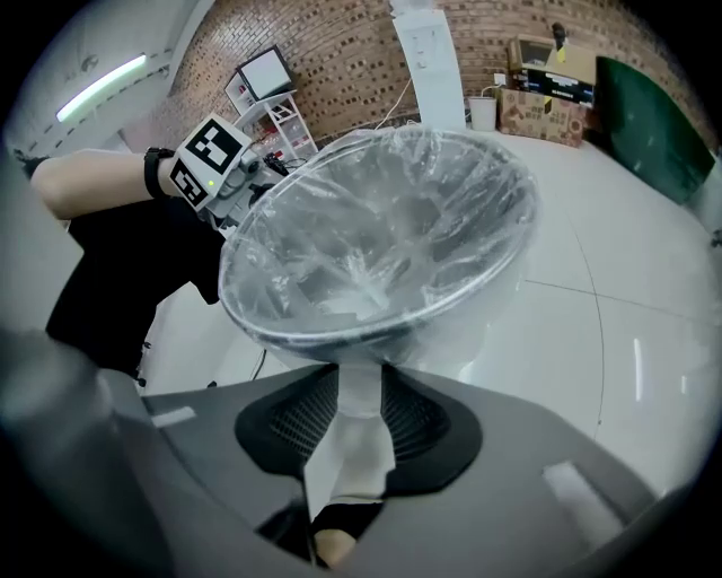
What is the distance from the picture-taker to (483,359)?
25.6cm

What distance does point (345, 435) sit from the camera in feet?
0.856

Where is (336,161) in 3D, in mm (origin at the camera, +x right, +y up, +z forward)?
(-32, 161, 196)

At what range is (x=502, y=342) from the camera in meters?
0.256

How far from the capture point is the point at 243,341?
471 millimetres

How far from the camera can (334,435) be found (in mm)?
266

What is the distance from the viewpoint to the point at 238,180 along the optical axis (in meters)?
0.167

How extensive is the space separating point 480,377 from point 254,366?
1.788 feet

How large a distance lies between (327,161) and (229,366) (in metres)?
0.624

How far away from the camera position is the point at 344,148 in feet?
0.634

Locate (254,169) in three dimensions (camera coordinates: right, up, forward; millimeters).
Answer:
(-137, 146, 174)

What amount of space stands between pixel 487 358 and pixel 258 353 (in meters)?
0.557

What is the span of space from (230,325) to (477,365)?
74.8 cm

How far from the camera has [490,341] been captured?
0.266 m
